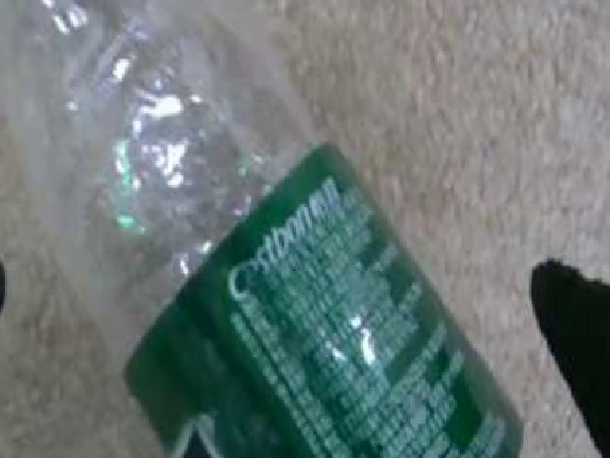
(1) From where this photo was taken, how far away is the spot at (0, 388)?
A: 32.2 centimeters B: 70.3 centimeters C: 14.7 centimeters
Solution: C
(2) Depth of the spot at (362, 259) from the viewer?
A: 5.2 centimeters B: 7.5 centimeters C: 10.8 centimeters
Solution: C
(3) From the camera's point of view, is the spot at (121, 100) more than 30 centimeters away?
A: Yes B: No
Solution: B
(4) Tell me whether the spot at (230, 144) is closer to the camera than the spot at (10, 129).
A: Yes B: No
Solution: A
